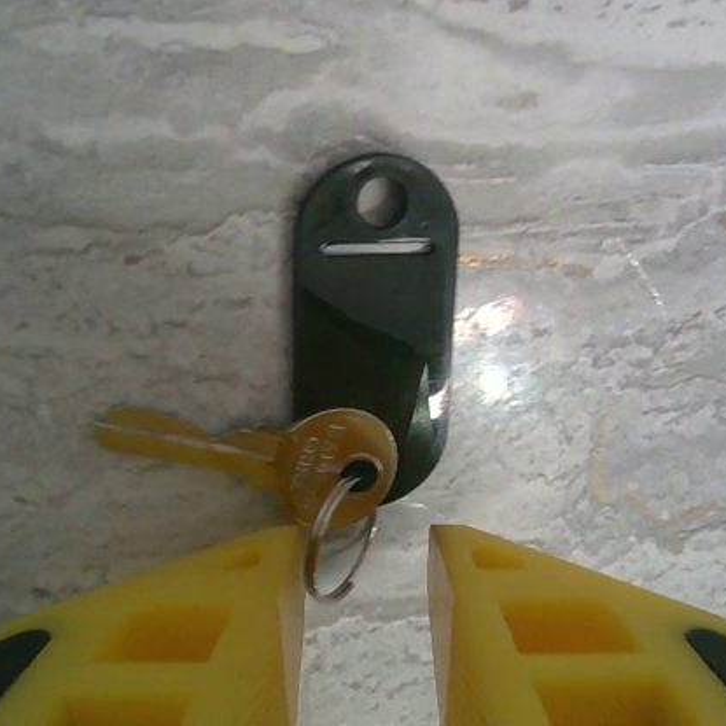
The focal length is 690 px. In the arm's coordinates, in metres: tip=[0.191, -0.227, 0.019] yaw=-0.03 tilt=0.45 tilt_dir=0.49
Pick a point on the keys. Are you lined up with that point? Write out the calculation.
Keys: pixel (315, 459)
Spot straight below the gripper: (343, 536)
Gap right in the picture ≈ -0.005 m
Gap up in the picture ≈ 0.015 m
Picture right, in the arm's axes = (cos(yaw), sin(yaw)) = (cos(-0.03), sin(-0.03)) = (1.000, -0.030)
Picture up, in the arm's axes = (-sin(yaw), cos(yaw)) = (0.030, 1.000)
Move = gap right × picture right + gap up × picture up = -0.005 × (1.000, -0.030) + 0.015 × (0.030, 1.000) = (-0.005, 0.015) m
New position = tip + move = (0.191, -0.227) + (-0.005, 0.015) = (0.186, -0.212) m
Length of the move = √((-0.005)² + 0.015²) = 0.016 m
Lined up (within 0.02 m)? 0.016 < 0.02, so yes
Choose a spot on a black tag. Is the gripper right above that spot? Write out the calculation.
Black tag: pixel (371, 298)
Spot straight below the gripper: (343, 536)
Gap right in the picture ≈ 0.004 m
Gap up in the picture ≈ 0.035 m
Picture right, in the arm's axes = (cos(yaw), sin(yaw)) = (cos(-0.03), sin(-0.03)) = (1.000, -0.030)
Picture up, in the arm's axes = (-sin(yaw), cos(yaw)) = (0.030, 1.000)
Move = gap right × picture right + gap up × picture up = 0.004 × (1.000, -0.030) + 0.035 × (0.030, 1.000) = (0.005, 0.035) m
New position = tip + move = (0.191, -0.227) + (0.005, 0.035) = (0.196, -0.192) m
Length of the move = √(0.005² + 0.035²) = 0.035 m
Lined up (within 0.02 m)? 0.035 ≥ 0.02, so no
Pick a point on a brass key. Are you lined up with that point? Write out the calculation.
Brass key: pixel (226, 443)
Spot straight below the gripper: (343, 536)
Gap right in the picture ≈ -0.017 m
Gap up in the picture ≈ 0.018 m
Picture right, in the arm's axes = (cos(yaw), sin(yaw)) = (cos(-0.03), sin(-0.03)) = (1.000, -0.030)
Picture up, in the arm's axes = (-sin(yaw), cos(yaw)) = (0.030, 1.000)
Move = gap right × picture right + gap up × picture up = -0.017 × (1.000, -0.030) + 0.018 × (0.030, 1.000) = (-0.016, 0.019) m
New position = tip + move = (0.191, -0.227) + (-0.016, 0.019) = (0.175, -0.208) m
Length of the move = √((-0.016)² + 0.019²) = 0.025 m
Lined up (within 0.02 m)? 0.025 ≥ 0.02, so no
